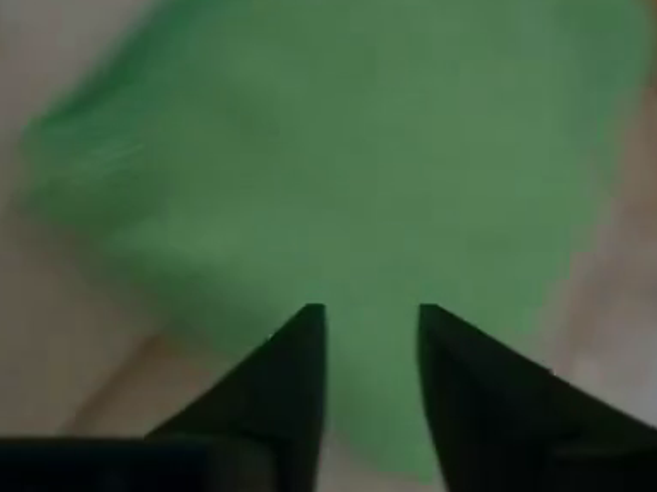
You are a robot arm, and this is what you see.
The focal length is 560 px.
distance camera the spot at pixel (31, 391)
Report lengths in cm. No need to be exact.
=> 11 cm
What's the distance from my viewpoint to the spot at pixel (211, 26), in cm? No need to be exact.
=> 14 cm
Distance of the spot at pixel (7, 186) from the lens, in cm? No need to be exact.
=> 11 cm
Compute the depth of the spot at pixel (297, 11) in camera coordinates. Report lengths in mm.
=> 154 mm
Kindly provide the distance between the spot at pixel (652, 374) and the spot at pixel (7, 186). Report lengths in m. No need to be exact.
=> 0.26 m
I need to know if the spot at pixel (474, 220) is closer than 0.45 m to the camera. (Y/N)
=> Y
